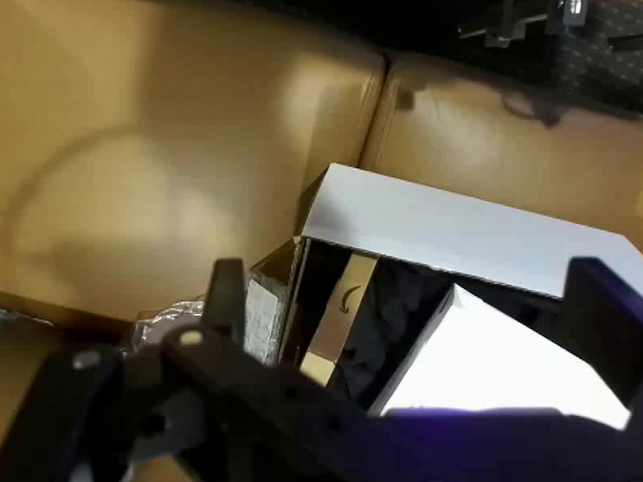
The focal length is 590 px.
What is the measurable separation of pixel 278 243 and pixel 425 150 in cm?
23.7

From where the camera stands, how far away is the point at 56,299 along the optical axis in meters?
0.816

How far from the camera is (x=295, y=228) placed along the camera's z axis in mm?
802

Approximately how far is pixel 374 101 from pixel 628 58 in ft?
2.115

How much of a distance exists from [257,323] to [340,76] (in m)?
0.340

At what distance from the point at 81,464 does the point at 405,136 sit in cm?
74.9

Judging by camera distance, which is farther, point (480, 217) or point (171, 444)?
point (480, 217)

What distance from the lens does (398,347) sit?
2.068 feet

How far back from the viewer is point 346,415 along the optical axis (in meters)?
0.088

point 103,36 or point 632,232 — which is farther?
point 632,232

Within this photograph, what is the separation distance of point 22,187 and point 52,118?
10.5 centimetres

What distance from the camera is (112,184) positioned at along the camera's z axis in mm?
769

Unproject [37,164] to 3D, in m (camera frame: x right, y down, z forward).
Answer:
(-0.374, -0.101, 0.760)

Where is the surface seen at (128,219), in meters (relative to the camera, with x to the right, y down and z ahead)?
(-0.260, -0.029, 0.784)

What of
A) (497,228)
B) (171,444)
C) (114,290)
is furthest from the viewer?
(114,290)

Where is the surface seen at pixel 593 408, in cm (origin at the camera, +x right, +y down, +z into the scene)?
(24.5, 15.1, 55.1)

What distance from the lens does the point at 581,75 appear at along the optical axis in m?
1.138

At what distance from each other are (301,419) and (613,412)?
0.548 m

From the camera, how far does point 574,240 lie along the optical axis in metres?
0.708

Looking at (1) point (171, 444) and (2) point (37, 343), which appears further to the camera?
(2) point (37, 343)

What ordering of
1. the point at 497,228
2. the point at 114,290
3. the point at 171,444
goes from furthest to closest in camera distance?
the point at 114,290, the point at 497,228, the point at 171,444

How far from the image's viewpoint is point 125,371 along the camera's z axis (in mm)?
112

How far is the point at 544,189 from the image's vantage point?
83.0 cm
